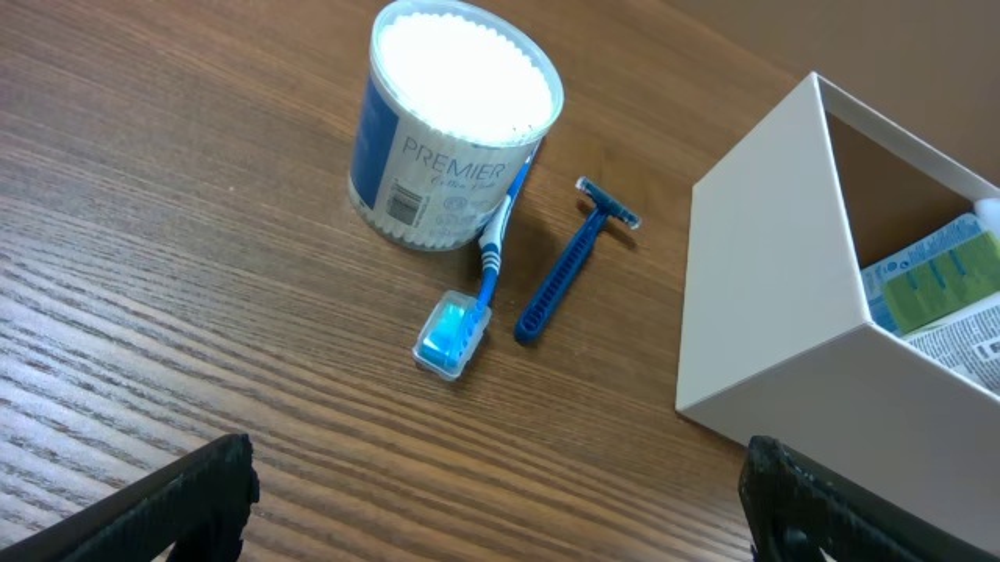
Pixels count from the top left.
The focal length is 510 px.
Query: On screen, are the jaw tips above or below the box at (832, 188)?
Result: below
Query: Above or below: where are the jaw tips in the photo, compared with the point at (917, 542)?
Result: above
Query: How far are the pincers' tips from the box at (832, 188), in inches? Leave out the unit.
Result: 8.1
